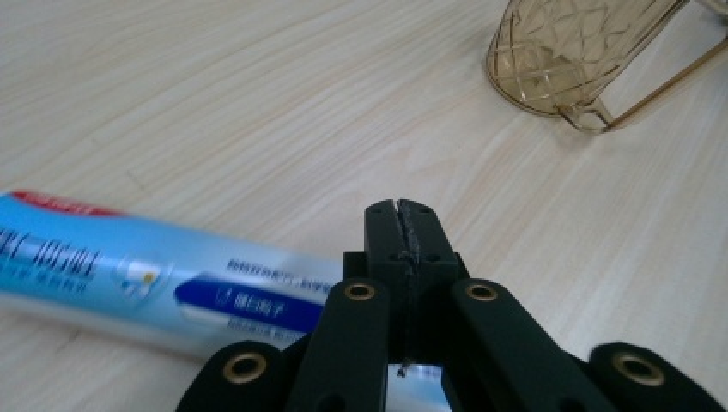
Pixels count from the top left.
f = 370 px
From where this photo was taken, how far away is the tube near (x=129, y=275)?
=> The depth is 0.12 m.
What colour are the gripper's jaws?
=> The gripper's jaws are black.
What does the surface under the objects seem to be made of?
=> Light wood or wood-look laminate
Could you estimate how far point (x=565, y=263) is from the camera?
=> Point (x=565, y=263) sits about 0.18 m away.
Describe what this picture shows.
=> A closed black gripper is over a pale wood-grain surface, with a mostly blue toothpaste-like tube at the left and a see-through amber cup with a handle at the top right.
